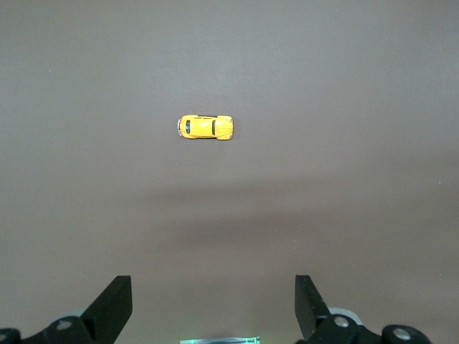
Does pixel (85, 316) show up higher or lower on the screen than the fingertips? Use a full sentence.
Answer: In the picture, pixel (85, 316) appears lower than the fingertips.
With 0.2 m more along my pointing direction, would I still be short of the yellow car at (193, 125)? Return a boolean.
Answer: True
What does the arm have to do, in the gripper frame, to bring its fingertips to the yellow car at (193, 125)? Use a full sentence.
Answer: In the tool frame, the offset from the fingertips to the yellow car at (193, 125) is 0.064 m left, 0.125 m up and 0.388 m forward.
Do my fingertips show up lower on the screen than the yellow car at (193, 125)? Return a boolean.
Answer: True.
